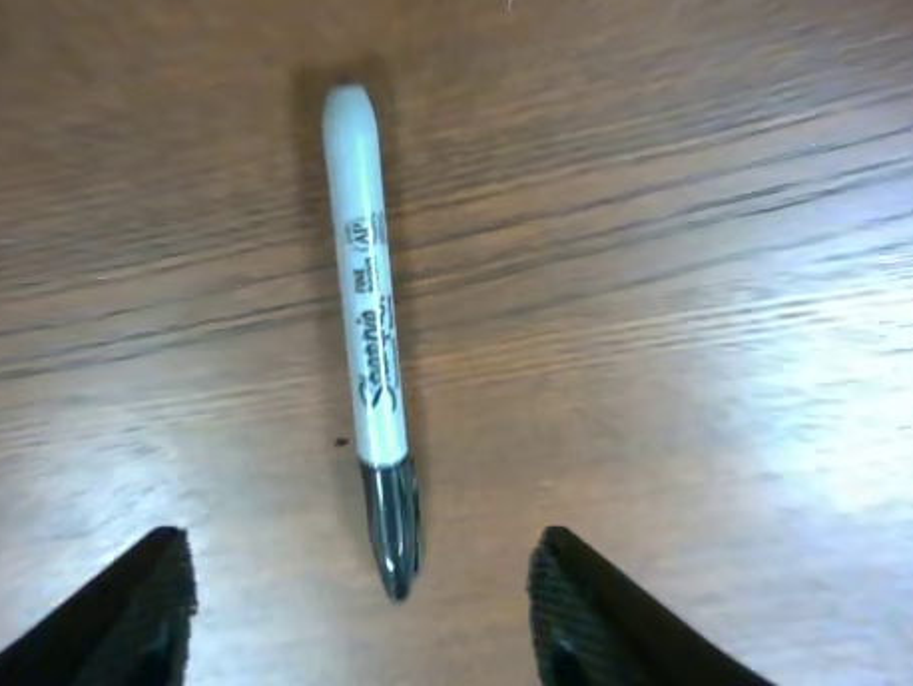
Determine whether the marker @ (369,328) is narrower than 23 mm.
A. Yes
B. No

A.

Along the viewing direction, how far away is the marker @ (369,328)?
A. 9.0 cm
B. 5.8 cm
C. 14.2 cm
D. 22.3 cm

C.

